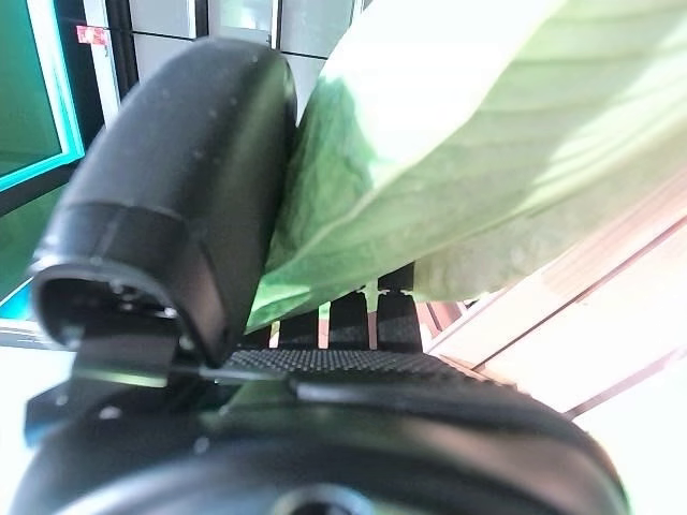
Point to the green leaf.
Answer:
(452, 141)

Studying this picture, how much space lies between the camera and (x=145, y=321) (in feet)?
0.18
